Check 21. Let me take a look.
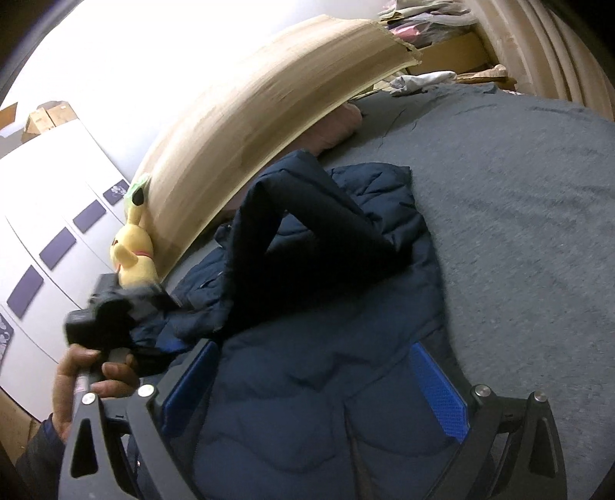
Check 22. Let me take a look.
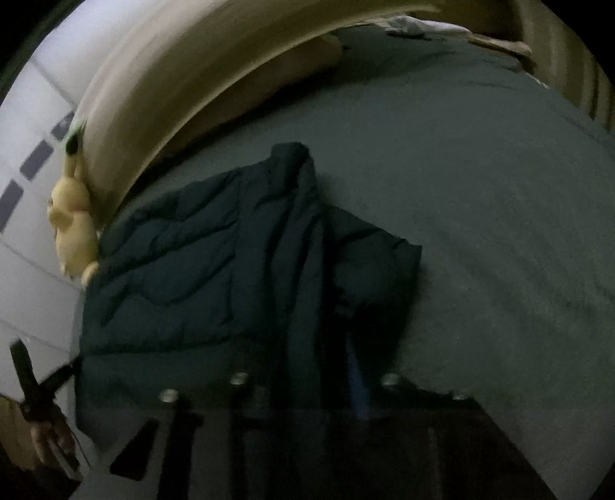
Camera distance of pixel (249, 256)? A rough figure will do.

0.14 meters

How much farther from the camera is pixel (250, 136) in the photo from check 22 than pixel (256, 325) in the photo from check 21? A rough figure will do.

0.12 meters

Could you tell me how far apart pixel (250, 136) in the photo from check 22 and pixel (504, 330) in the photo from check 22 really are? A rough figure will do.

0.40 meters

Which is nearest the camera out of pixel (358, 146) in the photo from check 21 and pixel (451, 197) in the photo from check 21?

Pixel (451, 197) in the photo from check 21

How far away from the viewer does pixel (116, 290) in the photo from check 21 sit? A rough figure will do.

0.17 meters

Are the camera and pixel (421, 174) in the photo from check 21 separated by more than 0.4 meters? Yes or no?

No

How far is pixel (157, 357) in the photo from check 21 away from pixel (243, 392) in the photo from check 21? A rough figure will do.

0.15 meters

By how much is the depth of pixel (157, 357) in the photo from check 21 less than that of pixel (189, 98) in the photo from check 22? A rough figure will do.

0.09 meters

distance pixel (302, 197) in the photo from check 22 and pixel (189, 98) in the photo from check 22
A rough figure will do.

0.38 meters

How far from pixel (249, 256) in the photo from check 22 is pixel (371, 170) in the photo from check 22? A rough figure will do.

0.14 meters

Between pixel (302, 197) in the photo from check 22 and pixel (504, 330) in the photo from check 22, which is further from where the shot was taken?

Pixel (302, 197) in the photo from check 22

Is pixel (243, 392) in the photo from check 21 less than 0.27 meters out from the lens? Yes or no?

Yes

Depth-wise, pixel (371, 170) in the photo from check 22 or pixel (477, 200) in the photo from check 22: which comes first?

Pixel (477, 200) in the photo from check 22

